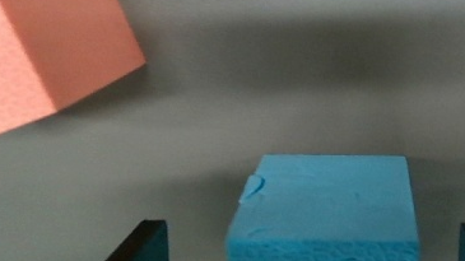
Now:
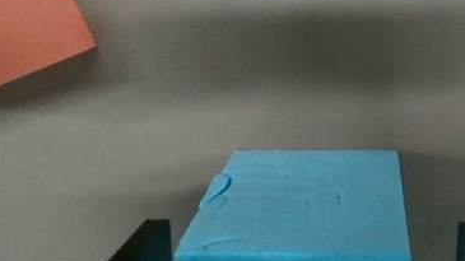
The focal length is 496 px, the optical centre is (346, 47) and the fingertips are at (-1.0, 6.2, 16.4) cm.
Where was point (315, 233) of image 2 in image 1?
[338, 224]
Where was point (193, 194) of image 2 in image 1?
[226, 192]
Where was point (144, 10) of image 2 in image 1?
[188, 32]
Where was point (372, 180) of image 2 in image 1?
[384, 181]
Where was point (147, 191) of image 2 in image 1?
[186, 189]
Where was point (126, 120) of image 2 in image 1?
[170, 127]
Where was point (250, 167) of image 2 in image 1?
[279, 169]
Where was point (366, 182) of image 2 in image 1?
[379, 183]
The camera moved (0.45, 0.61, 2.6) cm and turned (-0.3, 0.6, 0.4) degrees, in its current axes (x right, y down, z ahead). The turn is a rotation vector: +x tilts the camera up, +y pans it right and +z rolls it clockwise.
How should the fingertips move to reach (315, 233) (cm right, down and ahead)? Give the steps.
Match in image 1: (338, 224)
Lens distortion: small
Without the rotation = (338, 224) rotated by (0.3, -0.6, -0.4) degrees = (334, 221)
Parallax in x = 334 - 315 = 19 px
Pixels from centre = 334 - 346 = -12 px
Depth = (focal length × move right - pixels from centre × move ahead) / parallax = (496 × 0.45 - (-12) × 2.6) / 19 = (223.2 - (-31.2)) / 19 = 254.4 / 19 = 13.4 cm
Right of the camera = (x - centre x) × depth / focal length = (315 - 346) × 13.4 / 496 = -0.8 cm
Down from the camera = (y - centre y) × depth / focal length = (233 - 47) × 13.4 / 496 = 5.0 cm
Offset = (right, down, depth) - fingertips = (-0.8, 5.0, 13.4) - (-1.0, 6.2, 16.4) = (0.2, -1.2, -3.0) cm
Would the fingertips close on that exact spot? maybe
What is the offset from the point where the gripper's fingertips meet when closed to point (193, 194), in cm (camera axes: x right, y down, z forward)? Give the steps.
Match in image 1: (226, 192)
Lens distortion: small
Without the rotation = (226, 192) rotated by (0.3, -0.6, -0.4) degrees = (222, 190)
Parallax in x = 222 - 193 = 29 px
Pixels from centre = 222 - 346 = -124 px
Depth = (focal length × move right - pixels from centre × move ahead) / parallax = (496 × 0.45 - (-124) × 2.6) / 29 = (223.2 - (-322.4)) / 29 = 545.6 / 29 = 18.8 cm
Right of the camera = (x - centre x) × depth / focal length = (193 - 346) × 18.8 / 496 = -5.8 cm
Down from the camera = (y - centre y) × depth / focal length = (194 - 47) × 18.8 / 496 = 5.6 cm
Offset = (right, down, depth) - fingertips = (-5.8, 5.6, 18.8) - (-1.0, 6.2, 16.4) = (-4.8, -0.6, 2.4) cm
Would the fingertips close on that exact spot? no
